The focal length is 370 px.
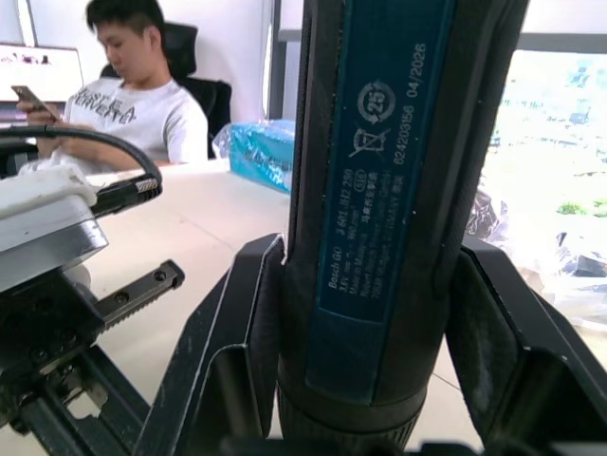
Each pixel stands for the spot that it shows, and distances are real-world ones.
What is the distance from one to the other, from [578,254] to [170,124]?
0.935 m

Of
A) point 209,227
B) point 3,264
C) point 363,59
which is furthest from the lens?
point 209,227

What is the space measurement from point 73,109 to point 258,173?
755 millimetres

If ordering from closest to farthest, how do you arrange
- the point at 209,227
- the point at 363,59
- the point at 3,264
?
the point at 363,59 < the point at 3,264 < the point at 209,227

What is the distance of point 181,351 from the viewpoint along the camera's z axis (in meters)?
0.061

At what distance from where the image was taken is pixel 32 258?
3.95 inches

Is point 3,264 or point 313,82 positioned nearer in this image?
point 313,82

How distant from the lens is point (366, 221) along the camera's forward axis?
0.212ft

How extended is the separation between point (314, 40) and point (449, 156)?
30 mm

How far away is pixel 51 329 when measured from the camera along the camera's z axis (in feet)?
0.447

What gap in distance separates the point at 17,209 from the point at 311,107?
87 millimetres

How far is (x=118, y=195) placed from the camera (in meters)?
0.138

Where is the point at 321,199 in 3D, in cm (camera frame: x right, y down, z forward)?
(0.3, -0.4, 6.7)

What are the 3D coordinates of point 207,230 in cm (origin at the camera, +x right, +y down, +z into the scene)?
(-11.9, 0.7, 46.2)

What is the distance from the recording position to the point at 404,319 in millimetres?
72

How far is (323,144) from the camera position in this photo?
6.4cm

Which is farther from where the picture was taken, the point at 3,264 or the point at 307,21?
the point at 3,264

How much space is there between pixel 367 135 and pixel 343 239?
0.019 m

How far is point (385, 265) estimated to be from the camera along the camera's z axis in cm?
6.7

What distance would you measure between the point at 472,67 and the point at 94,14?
1157mm

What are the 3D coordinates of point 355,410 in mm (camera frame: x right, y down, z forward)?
(12, 41, 82)

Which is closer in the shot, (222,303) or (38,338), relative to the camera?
(222,303)

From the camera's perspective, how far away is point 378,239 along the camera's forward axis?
6.5 cm
